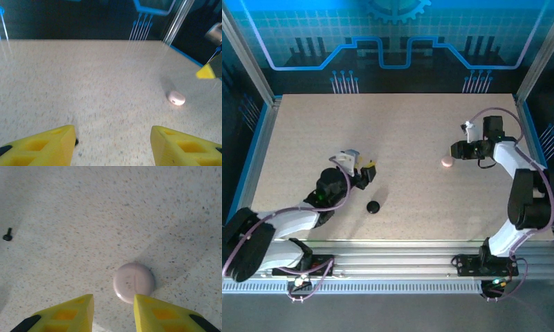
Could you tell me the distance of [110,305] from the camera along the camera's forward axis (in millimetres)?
186

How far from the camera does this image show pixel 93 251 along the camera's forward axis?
0.692 ft

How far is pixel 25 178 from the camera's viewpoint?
1.049 ft

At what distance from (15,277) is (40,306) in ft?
0.31

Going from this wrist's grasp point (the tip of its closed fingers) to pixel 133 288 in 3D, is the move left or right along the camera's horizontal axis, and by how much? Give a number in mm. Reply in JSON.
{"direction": "right", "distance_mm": 24}

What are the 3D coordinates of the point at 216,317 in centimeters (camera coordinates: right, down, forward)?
(10.8, 6.9, 13.8)

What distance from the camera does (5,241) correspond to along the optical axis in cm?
31.4

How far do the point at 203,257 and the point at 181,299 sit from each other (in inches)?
2.10

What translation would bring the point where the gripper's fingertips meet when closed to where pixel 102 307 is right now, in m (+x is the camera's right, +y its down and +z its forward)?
(-0.014, 0.047, 0.097)

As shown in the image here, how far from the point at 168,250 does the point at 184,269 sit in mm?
27

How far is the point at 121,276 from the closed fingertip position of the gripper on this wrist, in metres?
0.07

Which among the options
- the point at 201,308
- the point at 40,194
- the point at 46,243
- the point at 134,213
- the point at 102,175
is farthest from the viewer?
the point at 40,194

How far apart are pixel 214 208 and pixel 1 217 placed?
437 mm

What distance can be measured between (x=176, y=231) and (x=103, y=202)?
0.12 meters

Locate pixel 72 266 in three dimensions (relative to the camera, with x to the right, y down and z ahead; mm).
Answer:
(-64, 27, 223)

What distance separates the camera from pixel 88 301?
77 mm

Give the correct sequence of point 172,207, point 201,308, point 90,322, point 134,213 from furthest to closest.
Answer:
1. point 134,213
2. point 172,207
3. point 201,308
4. point 90,322

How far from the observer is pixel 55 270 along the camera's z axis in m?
0.24

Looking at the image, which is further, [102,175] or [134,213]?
[102,175]

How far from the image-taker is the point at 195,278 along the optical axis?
15.1 cm

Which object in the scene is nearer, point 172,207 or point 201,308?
point 201,308

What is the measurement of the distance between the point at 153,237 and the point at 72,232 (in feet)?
0.45

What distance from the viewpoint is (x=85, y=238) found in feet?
0.73

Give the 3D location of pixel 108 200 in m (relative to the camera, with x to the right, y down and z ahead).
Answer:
(-0.004, -0.079, 0.214)

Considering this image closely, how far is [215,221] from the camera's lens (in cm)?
15.2

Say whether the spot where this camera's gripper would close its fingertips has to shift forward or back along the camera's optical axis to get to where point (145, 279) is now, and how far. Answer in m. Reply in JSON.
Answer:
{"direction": "forward", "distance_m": 0.062}

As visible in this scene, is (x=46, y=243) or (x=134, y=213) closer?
(x=134, y=213)
